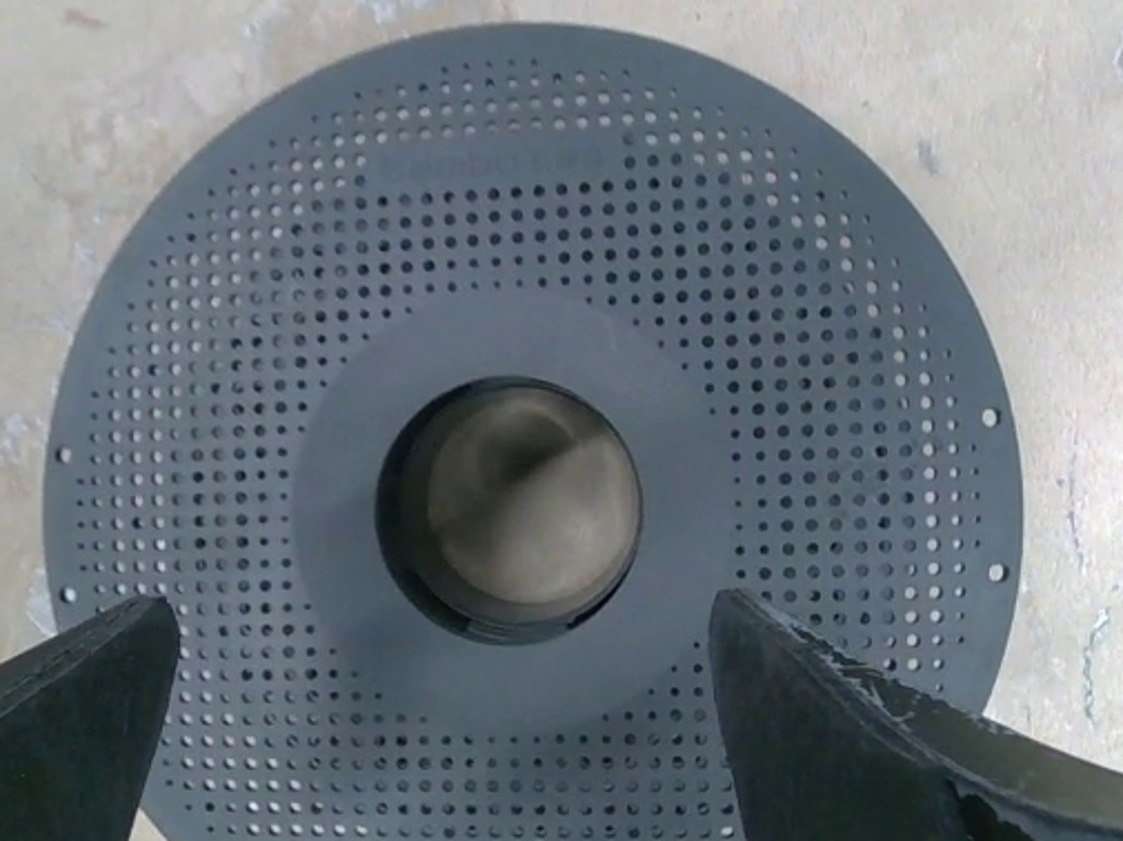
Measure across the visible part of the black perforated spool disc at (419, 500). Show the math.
Physical span ≈ 19.7 cm
Edge pixels: (47, 500), (1019, 500)
Span in the image = 1019 - 47 = 972 px
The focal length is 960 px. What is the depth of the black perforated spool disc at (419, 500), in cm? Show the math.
Depth = focal length · physical span / span in the image = 960 · 19.7 / 972 = 19.5 cm
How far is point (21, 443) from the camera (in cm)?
27.6
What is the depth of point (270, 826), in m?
0.20
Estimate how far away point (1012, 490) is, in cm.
18.2
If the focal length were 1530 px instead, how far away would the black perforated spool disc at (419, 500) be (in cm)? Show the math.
Depth = focal length · physical span / span in the image = 1530 · 19.7 / 972 = 31.0 cm
